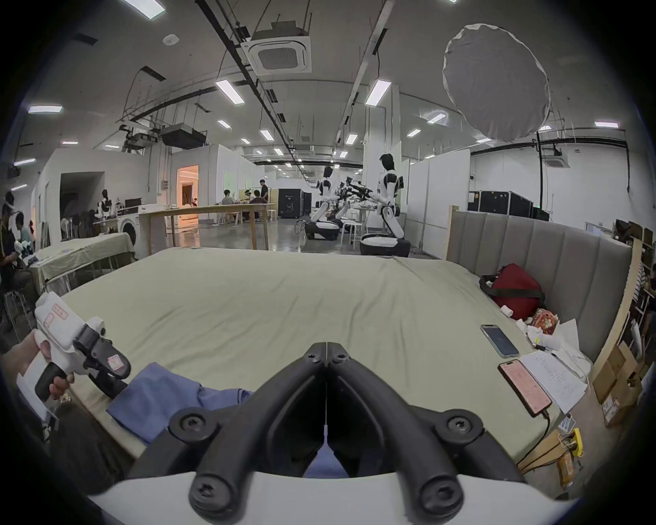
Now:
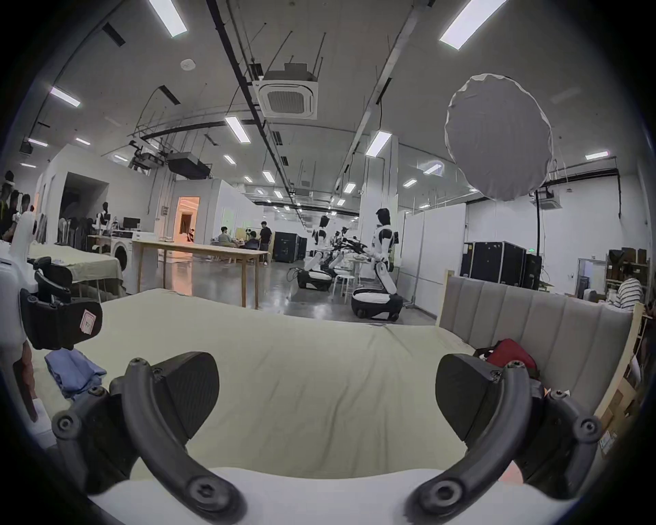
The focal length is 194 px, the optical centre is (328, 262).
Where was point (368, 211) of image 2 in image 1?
[371, 160]
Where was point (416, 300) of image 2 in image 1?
[423, 246]
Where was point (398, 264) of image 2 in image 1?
[405, 210]
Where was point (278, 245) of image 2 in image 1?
[283, 202]
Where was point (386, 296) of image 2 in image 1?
[394, 240]
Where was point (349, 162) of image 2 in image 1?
[349, 114]
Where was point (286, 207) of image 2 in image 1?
[287, 164]
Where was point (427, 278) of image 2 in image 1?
[434, 223]
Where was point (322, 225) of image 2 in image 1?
[326, 175]
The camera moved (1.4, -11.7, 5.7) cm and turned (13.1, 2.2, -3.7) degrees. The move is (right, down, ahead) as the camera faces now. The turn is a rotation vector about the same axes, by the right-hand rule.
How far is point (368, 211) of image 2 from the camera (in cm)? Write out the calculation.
Same point in image 1: (371, 160)
Lens distortion: too large to triangulate
Depth ≈ 587.6 cm
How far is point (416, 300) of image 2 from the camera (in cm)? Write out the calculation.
Same point in image 1: (423, 246)
Lens distortion: too large to triangulate
Depth ≈ 320.9 cm
